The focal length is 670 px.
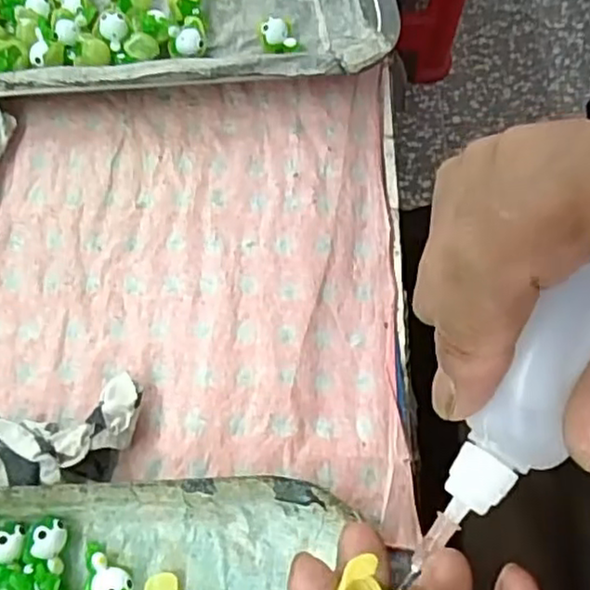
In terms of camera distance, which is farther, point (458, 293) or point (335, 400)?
point (335, 400)

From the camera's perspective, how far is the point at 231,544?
0.870 ft

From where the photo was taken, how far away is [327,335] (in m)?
0.32

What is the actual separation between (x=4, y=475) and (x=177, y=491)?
7.2 cm

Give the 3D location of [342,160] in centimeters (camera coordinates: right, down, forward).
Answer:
(2.4, -6.9, 34.6)

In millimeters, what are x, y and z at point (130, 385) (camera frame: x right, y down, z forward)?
(-69, 38, 276)

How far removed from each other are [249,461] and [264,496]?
27 mm

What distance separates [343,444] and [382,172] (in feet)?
0.48

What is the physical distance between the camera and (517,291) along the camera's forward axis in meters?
0.16

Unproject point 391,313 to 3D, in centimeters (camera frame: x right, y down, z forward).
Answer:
(4.6, 0.9, 32.7)

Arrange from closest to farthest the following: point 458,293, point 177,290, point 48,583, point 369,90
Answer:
point 458,293
point 48,583
point 177,290
point 369,90

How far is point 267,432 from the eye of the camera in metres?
0.29

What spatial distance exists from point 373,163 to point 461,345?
0.663 ft

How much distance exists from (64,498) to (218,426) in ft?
0.23

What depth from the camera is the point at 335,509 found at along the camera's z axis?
25.9 cm

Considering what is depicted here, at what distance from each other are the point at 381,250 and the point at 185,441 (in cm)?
13.5

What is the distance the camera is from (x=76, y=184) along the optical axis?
1.076 feet

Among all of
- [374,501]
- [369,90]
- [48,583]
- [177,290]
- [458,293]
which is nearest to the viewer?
[458,293]

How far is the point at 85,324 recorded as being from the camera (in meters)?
0.30

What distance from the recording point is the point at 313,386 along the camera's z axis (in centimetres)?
30.3

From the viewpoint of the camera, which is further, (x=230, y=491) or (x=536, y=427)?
(x=230, y=491)

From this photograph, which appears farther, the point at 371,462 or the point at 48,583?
the point at 371,462

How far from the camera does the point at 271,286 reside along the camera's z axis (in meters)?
0.32
